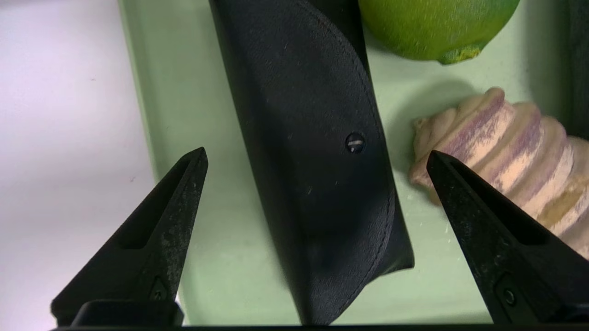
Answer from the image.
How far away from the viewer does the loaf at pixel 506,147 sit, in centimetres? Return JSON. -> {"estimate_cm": 12.7}
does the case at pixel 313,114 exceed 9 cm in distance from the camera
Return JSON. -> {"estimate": true}
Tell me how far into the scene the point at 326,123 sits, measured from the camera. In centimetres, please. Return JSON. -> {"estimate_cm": 13.6}
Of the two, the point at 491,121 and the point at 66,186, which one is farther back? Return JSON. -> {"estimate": "point at 66,186"}
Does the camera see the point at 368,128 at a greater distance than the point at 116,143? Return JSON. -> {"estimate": false}
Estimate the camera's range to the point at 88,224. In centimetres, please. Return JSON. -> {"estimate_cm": 18.5}
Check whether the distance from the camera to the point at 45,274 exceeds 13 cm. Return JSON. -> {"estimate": true}
